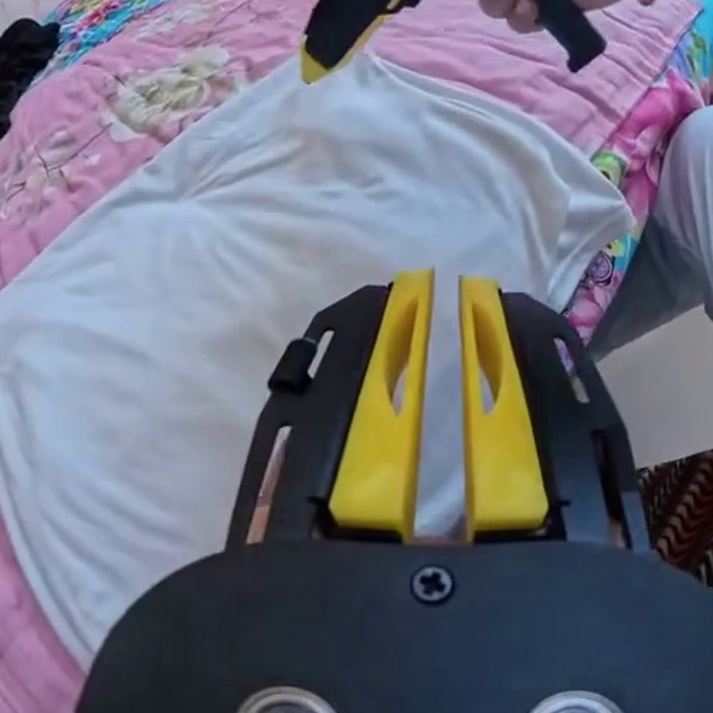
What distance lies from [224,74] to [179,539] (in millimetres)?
466

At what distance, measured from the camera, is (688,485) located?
0.37 meters

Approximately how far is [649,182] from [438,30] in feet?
1.00

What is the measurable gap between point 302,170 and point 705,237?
35.9cm

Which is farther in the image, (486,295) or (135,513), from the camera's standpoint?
(135,513)

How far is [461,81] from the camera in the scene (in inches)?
12.08

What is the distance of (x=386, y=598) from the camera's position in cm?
5.3

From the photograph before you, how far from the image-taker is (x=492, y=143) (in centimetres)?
27.0

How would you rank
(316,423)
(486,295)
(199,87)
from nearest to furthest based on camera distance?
(316,423)
(486,295)
(199,87)

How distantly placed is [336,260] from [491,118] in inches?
7.26

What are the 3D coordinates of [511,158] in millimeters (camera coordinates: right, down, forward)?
(117, -153, 266)

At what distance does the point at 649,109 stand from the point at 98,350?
0.55 m

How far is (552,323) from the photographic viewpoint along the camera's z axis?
0.09 m

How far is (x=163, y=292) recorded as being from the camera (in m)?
0.27

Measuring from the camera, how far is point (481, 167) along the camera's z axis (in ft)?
0.87

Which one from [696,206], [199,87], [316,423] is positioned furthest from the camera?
[199,87]

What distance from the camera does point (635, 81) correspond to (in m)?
0.29

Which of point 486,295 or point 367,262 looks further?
point 367,262

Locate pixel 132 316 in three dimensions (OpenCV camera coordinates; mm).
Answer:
(-158, -21, 262)

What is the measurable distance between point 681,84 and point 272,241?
502mm

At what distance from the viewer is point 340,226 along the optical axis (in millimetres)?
262

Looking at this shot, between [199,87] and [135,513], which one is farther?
[199,87]

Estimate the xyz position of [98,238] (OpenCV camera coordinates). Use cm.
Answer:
(-23.2, -8.9, 31.0)
